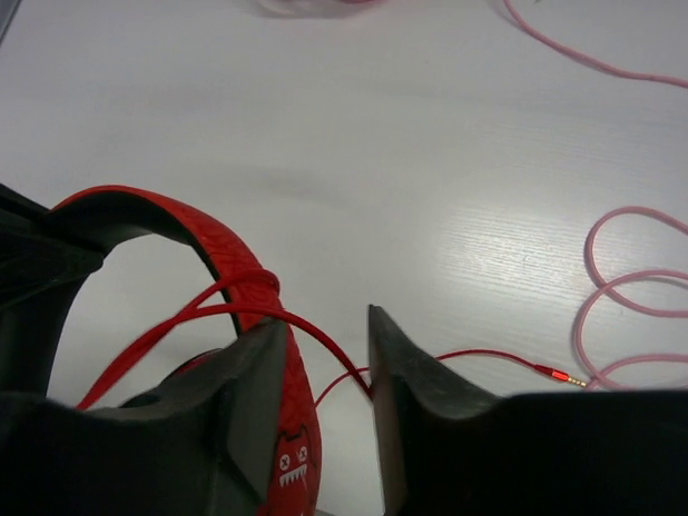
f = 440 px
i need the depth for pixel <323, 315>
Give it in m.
0.392 meters
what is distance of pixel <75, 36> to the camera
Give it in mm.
544 millimeters
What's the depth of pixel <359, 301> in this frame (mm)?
388 millimeters
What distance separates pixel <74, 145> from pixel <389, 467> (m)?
0.545 meters
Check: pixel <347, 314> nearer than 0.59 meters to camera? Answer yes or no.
Yes
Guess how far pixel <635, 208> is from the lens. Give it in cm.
36.1 centimeters
